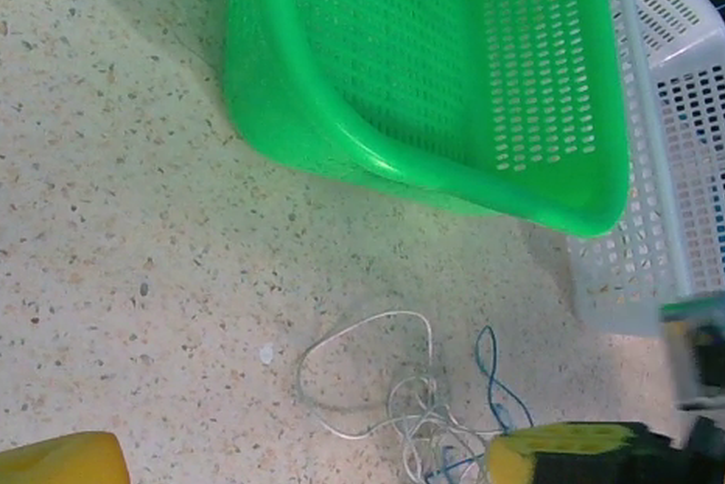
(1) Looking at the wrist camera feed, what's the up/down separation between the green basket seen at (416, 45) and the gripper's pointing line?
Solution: Up 0.008 metres.
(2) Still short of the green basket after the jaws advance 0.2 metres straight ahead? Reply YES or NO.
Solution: YES.
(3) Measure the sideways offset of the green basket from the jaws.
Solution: Left 0.007 metres.
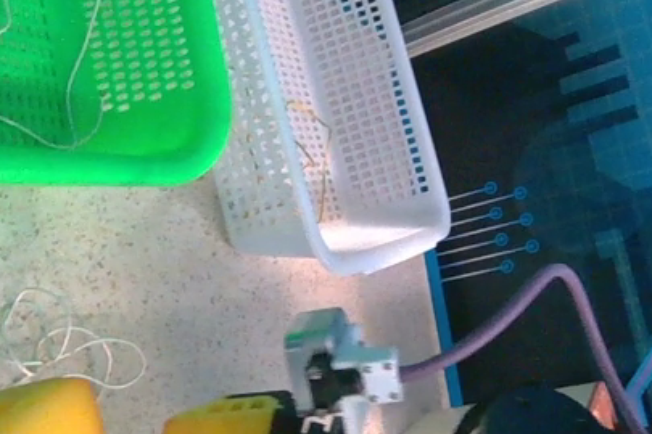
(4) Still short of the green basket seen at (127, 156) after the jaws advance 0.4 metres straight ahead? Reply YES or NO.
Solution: NO.
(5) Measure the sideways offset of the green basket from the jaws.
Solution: Left 0.141 metres.
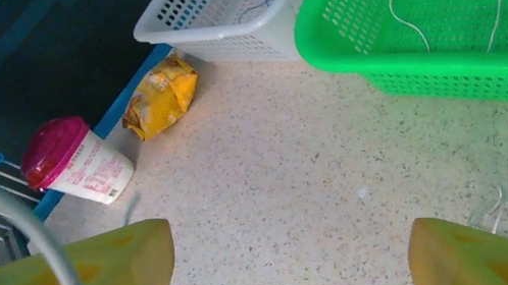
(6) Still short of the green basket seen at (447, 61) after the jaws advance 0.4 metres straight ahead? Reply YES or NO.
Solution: NO.
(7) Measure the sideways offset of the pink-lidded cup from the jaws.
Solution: Left 0.249 metres.
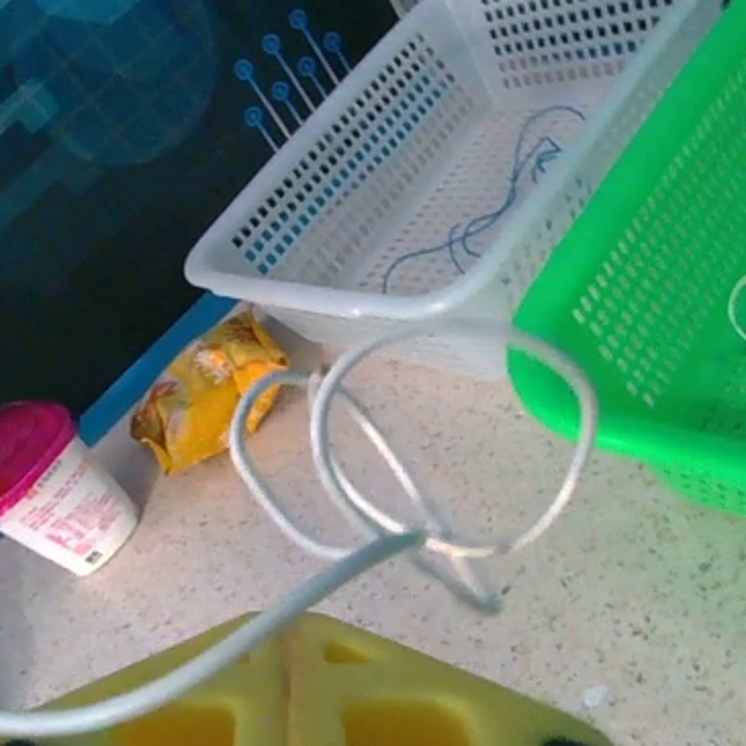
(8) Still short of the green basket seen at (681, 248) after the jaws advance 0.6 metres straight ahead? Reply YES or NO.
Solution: NO.
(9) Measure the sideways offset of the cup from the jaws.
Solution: Left 0.147 metres.
